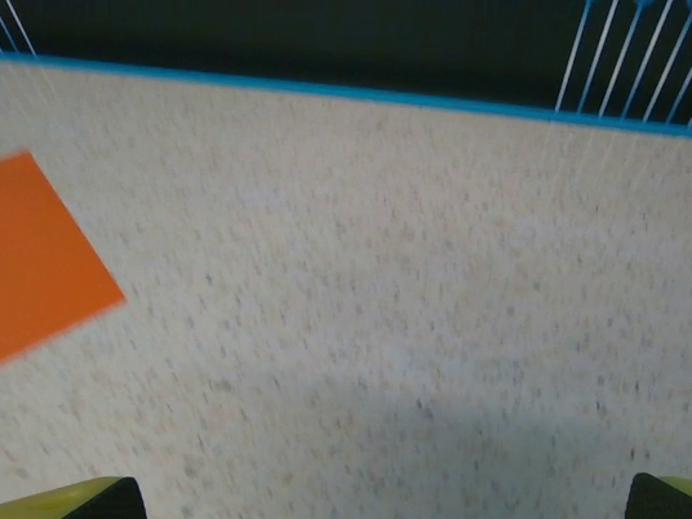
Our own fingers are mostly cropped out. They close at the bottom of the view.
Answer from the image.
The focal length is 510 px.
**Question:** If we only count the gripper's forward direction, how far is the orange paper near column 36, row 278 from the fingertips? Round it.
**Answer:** about 8 inches

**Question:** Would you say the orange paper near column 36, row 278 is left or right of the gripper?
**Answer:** left

